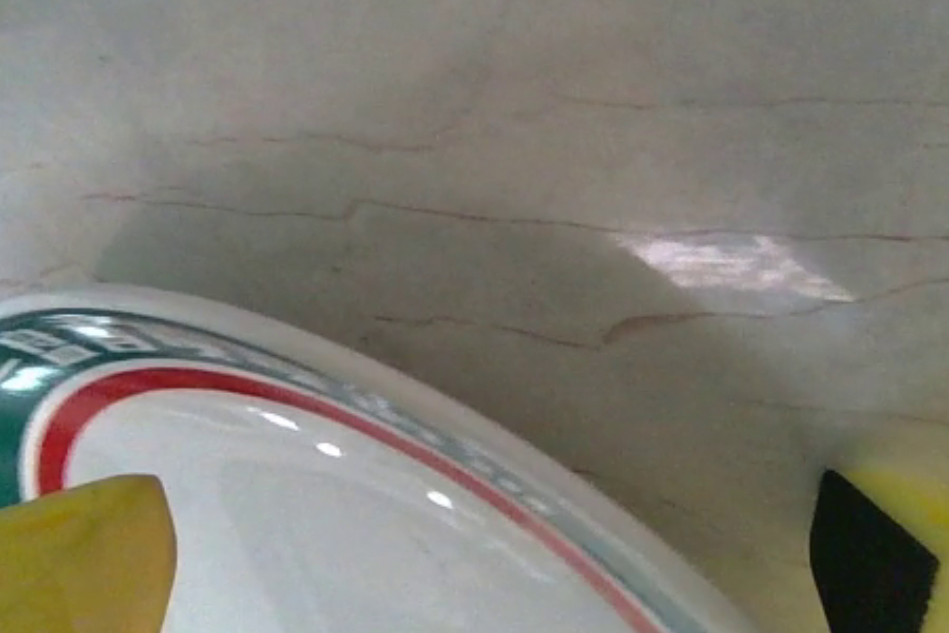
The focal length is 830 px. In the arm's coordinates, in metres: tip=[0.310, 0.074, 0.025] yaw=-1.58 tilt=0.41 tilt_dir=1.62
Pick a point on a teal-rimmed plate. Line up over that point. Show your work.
Teal-rimmed plate: pixel (268, 509)
Spot straight below the gripper: (541, 426)
Offset right in the image: about -0.049 m
Offset up in the image: about -0.035 m
Image right, in the arm's axes = (cos(yaw), sin(yaw)) = (cos(-1.58), sin(-1.58)) = (-0.009, -1.000)
Image up, in the arm's axes = (-sin(yaw), cos(yaw)) = (1.000, -0.009)
Move = offset right * image right + offset up * image up = -0.049 * (-0.009, -1.000) + (-0.035) * (1.000, -0.009) = (-0.035, 0.049) m
Goal = tip + move = (0.310, 0.074) + (-0.035, 0.049) = (0.275, 0.123) m
Distance to move = sqrt((-0.035)^2 + 0.049^2) = 0.060 m
Lined up before moving (within 0.02 m)? 0.060 >= 0.02, so no
